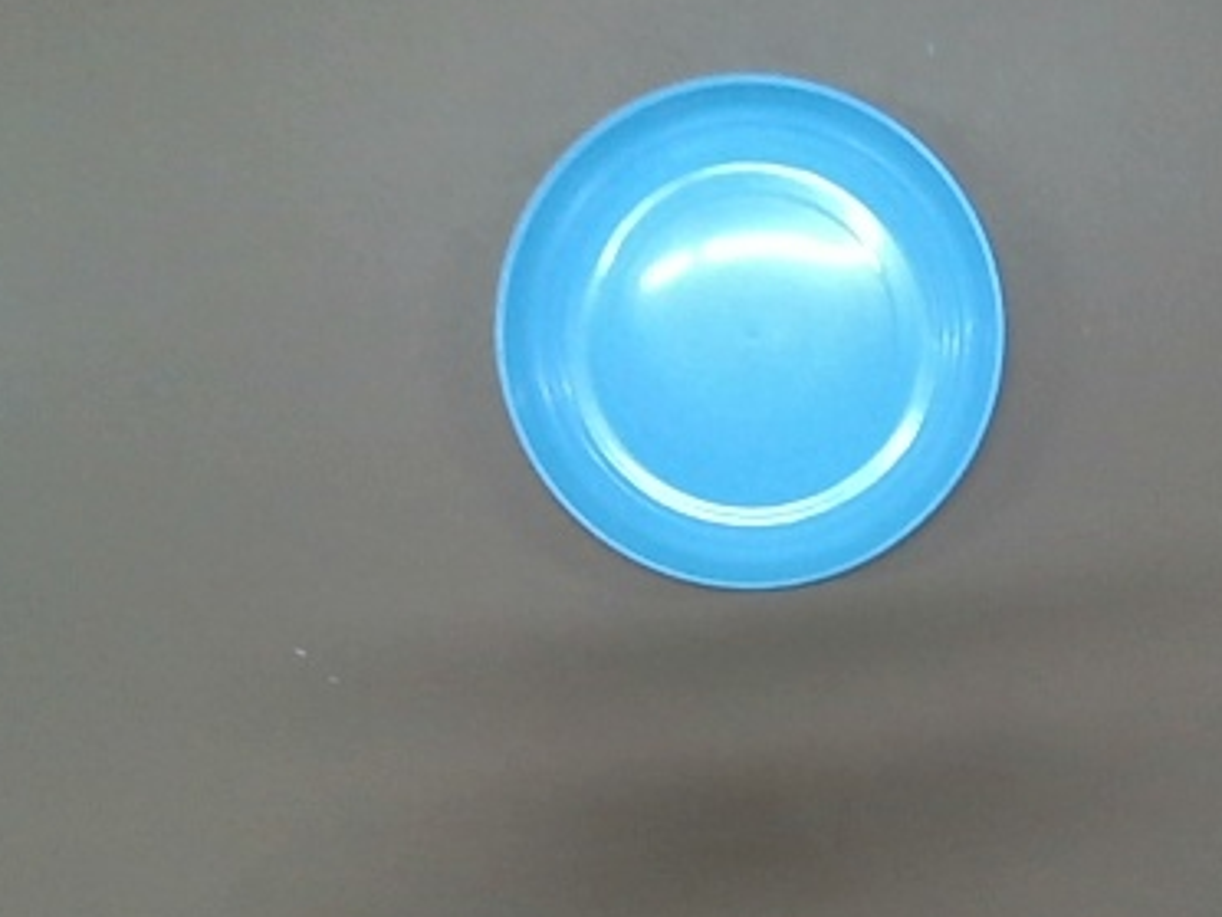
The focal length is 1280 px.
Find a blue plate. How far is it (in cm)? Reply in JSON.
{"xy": [576, 389], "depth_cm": 51.0}
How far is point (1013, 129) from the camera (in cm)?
50.4
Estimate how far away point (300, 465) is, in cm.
52.8
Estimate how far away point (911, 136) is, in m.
0.478
